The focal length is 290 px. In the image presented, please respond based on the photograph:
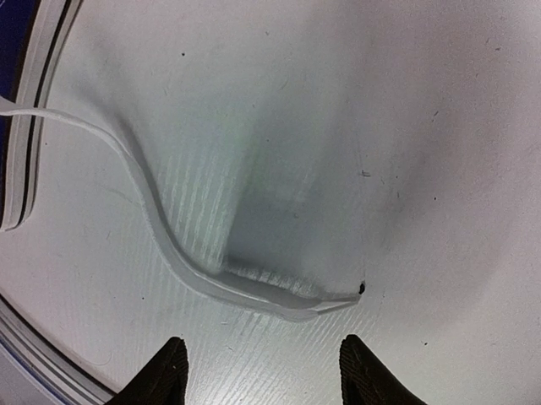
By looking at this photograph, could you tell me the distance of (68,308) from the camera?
16.3cm

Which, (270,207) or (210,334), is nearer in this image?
(270,207)

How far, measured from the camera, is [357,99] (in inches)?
3.82

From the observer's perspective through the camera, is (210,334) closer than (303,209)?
No

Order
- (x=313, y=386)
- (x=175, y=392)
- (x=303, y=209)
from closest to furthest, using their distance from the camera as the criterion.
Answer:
1. (x=175, y=392)
2. (x=303, y=209)
3. (x=313, y=386)

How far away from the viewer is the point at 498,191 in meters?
0.091

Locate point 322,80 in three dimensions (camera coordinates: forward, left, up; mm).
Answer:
(98, -21, 45)

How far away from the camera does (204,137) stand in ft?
0.370

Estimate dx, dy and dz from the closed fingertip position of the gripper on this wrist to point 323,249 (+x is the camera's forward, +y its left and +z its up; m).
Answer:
(0.019, -0.021, 0.033)

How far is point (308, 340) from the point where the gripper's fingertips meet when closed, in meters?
0.038

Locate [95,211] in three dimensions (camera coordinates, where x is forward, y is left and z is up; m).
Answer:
(0.135, 0.089, -0.004)

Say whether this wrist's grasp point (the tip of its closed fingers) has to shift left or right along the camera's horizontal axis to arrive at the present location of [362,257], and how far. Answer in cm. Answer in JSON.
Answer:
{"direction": "right", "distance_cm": 3.7}

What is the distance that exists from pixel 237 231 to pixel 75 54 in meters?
0.126

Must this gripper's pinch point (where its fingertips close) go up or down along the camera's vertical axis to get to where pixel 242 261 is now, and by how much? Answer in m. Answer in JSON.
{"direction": "up", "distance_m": 0.027}

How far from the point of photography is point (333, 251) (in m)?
0.112

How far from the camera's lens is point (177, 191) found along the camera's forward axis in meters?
0.121

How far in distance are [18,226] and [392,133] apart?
23.8 cm

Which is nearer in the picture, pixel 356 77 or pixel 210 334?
pixel 356 77

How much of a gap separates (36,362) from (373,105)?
326 millimetres

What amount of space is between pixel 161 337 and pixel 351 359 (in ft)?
0.361

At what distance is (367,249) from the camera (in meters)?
0.109

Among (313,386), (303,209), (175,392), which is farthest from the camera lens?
(313,386)

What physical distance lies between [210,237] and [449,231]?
99 millimetres

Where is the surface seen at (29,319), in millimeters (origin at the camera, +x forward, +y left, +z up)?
(188, 211, -104)

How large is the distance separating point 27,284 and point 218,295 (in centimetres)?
17.5

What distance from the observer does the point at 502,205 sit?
0.300 feet

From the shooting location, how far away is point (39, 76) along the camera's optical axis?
0.113 m
